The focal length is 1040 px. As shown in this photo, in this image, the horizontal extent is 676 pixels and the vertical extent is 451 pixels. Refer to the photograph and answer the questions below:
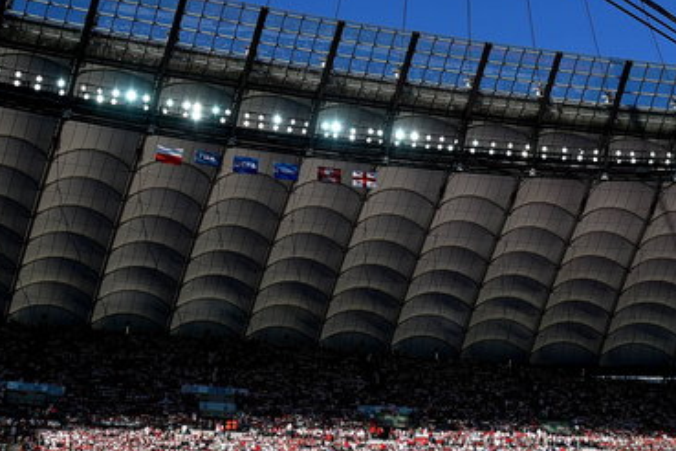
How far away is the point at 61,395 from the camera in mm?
59016

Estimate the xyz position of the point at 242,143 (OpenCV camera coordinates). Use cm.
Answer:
(-491, -433, 5649)

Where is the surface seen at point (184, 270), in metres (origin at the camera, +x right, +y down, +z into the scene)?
(-8.45, 2.48, 60.90)

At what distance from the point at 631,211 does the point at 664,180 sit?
3.21 m

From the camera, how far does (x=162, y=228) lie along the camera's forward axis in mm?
58717

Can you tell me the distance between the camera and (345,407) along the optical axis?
6274 centimetres

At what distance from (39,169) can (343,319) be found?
18.9 metres

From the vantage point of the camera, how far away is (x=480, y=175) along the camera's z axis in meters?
58.7

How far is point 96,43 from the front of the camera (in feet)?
176

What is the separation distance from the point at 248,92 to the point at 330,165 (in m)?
5.85

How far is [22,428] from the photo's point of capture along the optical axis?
54.8 metres

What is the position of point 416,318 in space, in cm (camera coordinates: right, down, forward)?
(482, 562, 6373)

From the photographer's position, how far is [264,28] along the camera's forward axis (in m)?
54.0

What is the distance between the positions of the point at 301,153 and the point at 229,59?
628 cm

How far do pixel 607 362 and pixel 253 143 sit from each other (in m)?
27.7

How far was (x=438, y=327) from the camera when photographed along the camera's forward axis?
64260mm

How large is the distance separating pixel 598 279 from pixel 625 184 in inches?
275

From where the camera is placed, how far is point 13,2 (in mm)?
51889
